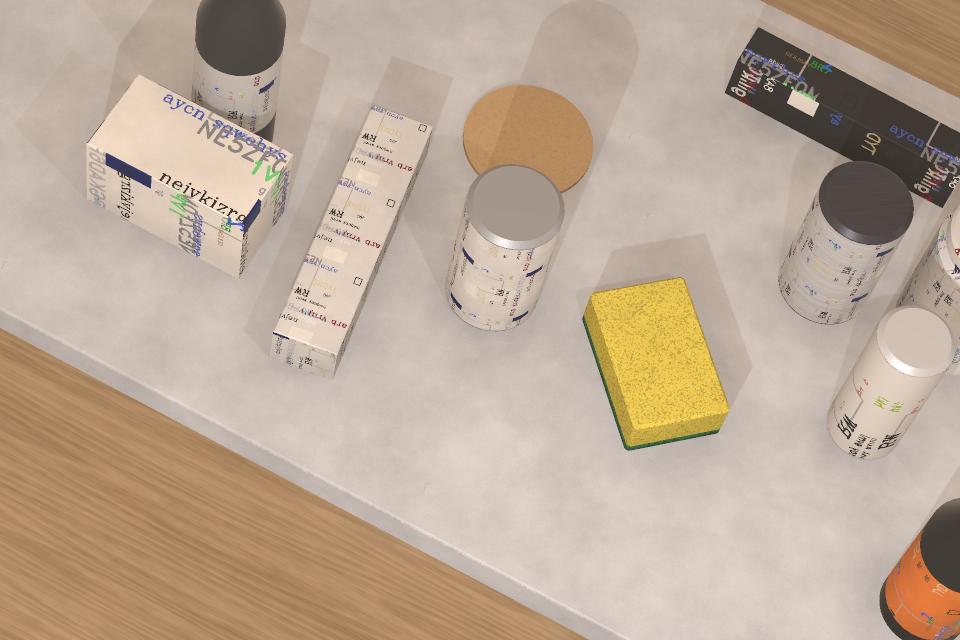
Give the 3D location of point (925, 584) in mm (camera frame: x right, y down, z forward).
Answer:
(286, 170, 1575)

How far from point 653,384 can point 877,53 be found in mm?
1322

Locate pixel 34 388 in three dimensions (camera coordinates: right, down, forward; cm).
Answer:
(-46.1, 7.1, 253.7)

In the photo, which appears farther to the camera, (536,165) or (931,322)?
(536,165)

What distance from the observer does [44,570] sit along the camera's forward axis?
2.44 m

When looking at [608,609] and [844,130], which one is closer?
[608,609]

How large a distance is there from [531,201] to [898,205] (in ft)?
0.83

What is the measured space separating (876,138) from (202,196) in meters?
0.50

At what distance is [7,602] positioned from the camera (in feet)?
7.95

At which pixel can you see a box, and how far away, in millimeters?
[188, 175], 1653 millimeters

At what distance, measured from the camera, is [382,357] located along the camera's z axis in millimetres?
1690

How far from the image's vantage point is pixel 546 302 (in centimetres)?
172.9

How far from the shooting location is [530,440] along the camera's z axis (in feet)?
5.50

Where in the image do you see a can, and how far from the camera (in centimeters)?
[503,246], 160.7 centimeters

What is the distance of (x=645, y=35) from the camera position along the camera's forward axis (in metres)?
1.85

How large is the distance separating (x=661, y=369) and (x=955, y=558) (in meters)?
0.25

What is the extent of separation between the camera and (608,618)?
1620 mm

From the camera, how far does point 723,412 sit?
1.67 metres
